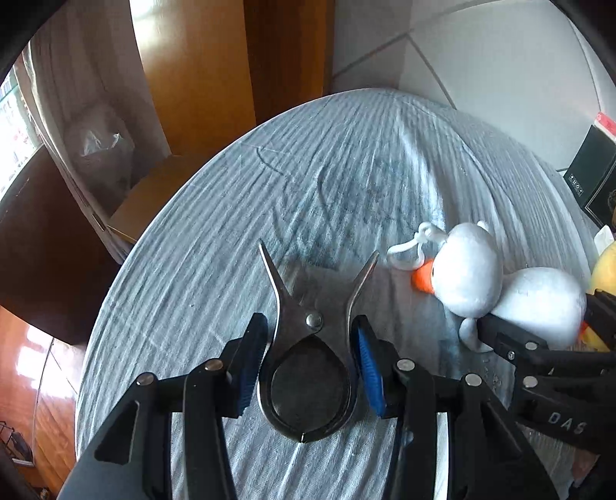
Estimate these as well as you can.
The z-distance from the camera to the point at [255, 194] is 7.2 in.
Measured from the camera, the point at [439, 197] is 7.2 in away.
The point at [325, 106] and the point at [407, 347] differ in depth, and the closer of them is the point at [407, 347].
